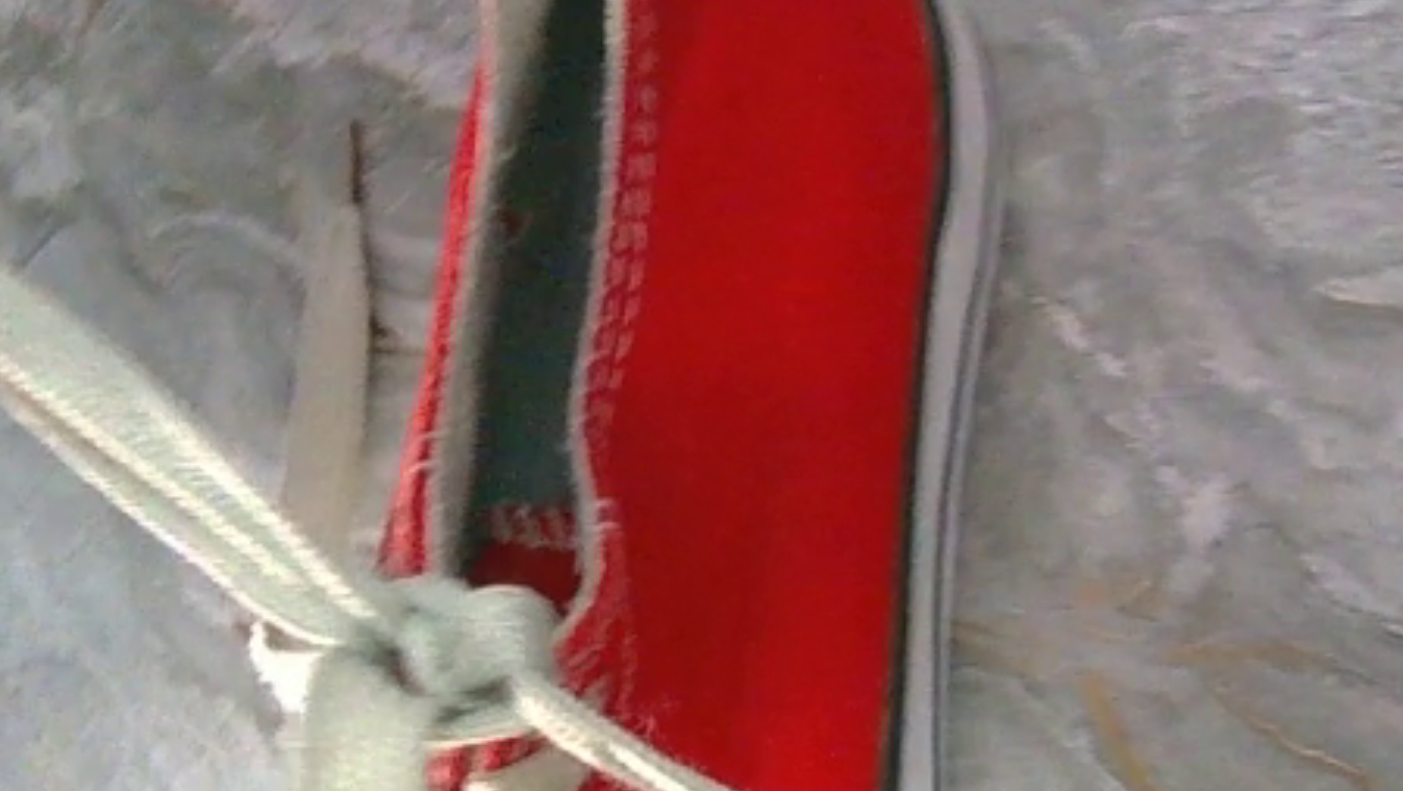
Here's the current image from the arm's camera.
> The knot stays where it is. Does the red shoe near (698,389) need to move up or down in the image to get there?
down
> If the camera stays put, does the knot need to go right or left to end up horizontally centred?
right
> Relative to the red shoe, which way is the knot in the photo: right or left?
left
